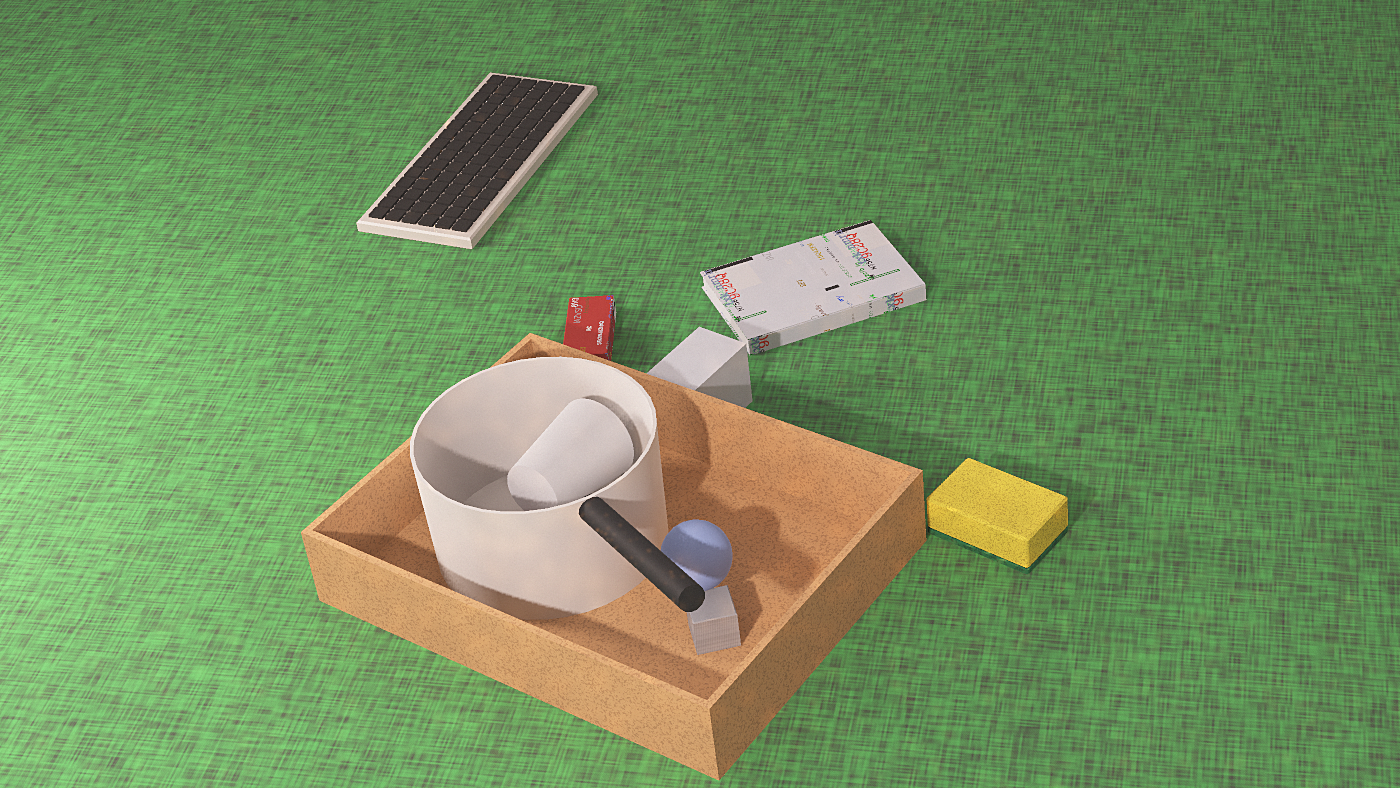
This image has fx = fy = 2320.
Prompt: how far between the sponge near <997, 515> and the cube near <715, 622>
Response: around 0.25 m

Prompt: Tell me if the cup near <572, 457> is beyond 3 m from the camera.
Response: no

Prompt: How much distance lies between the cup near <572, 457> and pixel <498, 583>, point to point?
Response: around 0.12 m

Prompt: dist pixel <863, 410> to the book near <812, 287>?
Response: around 0.17 m

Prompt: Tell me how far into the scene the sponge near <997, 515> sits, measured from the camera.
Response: around 1.85 m

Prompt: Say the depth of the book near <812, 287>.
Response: around 2.15 m

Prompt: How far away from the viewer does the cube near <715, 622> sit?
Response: around 1.79 m

